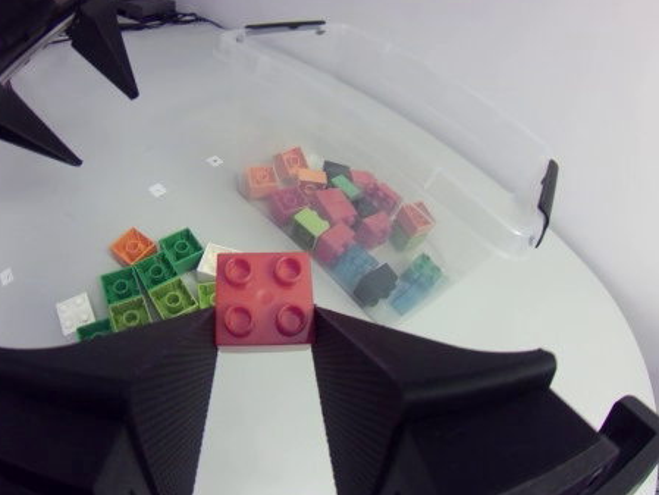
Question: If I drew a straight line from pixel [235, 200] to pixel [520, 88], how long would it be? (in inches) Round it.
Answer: 19

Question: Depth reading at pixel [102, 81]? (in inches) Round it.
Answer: 18

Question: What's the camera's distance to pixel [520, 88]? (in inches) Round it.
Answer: 18

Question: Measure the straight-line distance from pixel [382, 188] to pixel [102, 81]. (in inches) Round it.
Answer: 22

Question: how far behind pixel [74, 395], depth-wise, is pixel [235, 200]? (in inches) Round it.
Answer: 13

